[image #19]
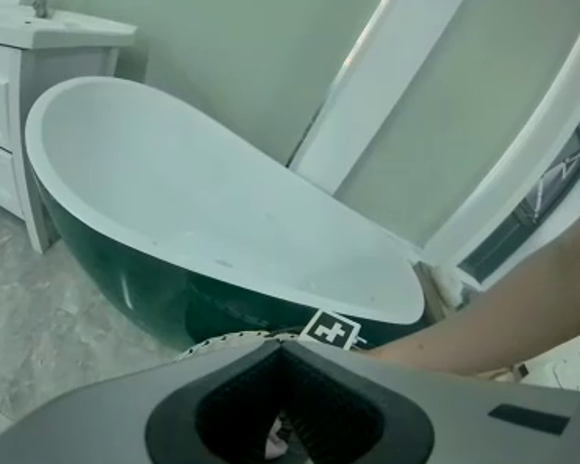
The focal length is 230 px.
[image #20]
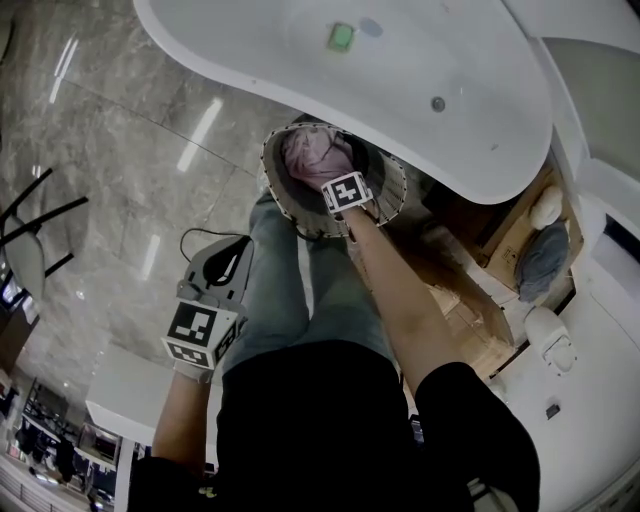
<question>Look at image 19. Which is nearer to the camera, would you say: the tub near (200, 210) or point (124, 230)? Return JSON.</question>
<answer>{"result": "point (124, 230)"}</answer>
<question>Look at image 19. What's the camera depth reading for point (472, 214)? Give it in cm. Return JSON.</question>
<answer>{"result_cm": 125.9}</answer>
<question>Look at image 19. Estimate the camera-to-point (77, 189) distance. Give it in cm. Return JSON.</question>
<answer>{"result_cm": 45.1}</answer>
